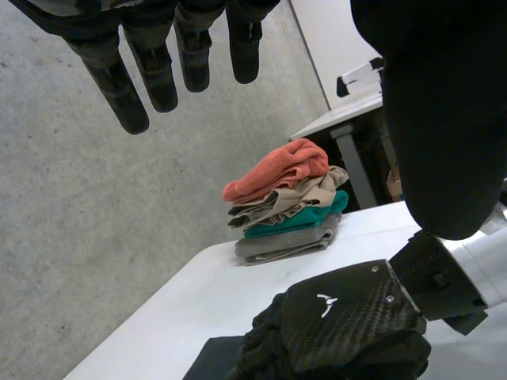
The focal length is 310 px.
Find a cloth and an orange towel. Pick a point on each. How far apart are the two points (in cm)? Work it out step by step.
Cloth: at (310, 218), depth ≈ 58.3 cm
Orange towel: at (298, 160), depth ≈ 61.2 cm
Gap across the image ≈ 11.3 cm
Depth gap = 61.2 - 58.3 = 2.9 cm
Distance = √(gap across the image² + depth gap²) = √(11.3² + 2.9²) = 11.7 cm
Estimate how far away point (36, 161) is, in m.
0.63
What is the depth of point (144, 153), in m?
0.87
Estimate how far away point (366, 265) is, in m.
0.24
